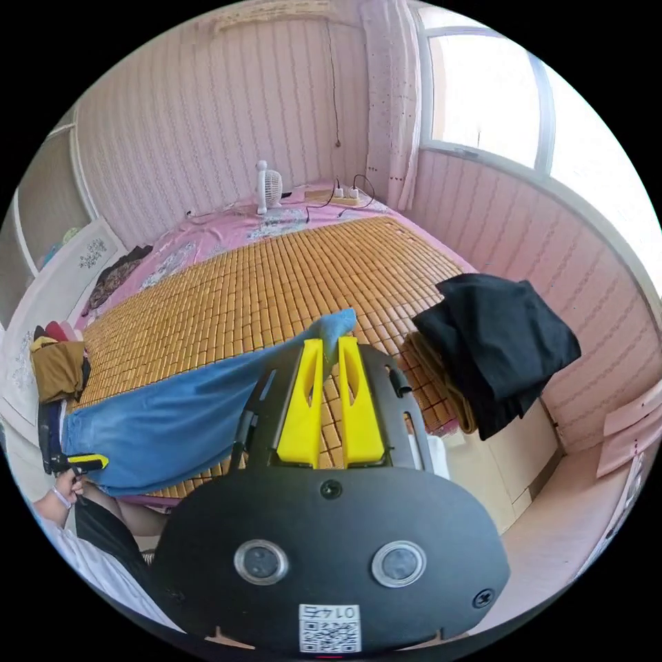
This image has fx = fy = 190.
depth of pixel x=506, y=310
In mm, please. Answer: Close to 265 millimetres.
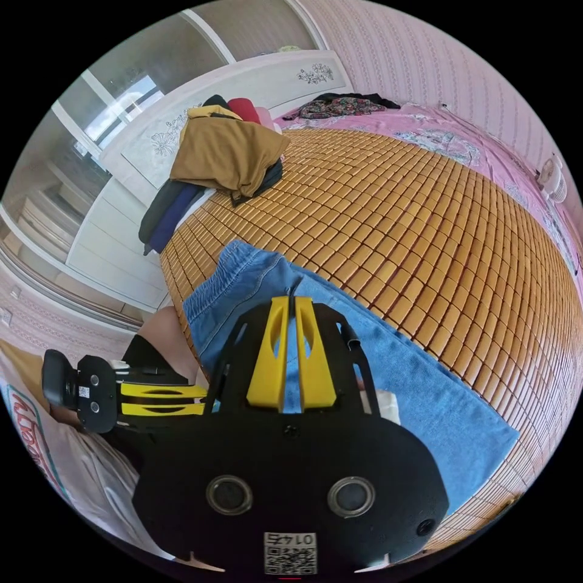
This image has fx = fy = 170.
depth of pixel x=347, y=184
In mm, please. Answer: Close to 352 millimetres.
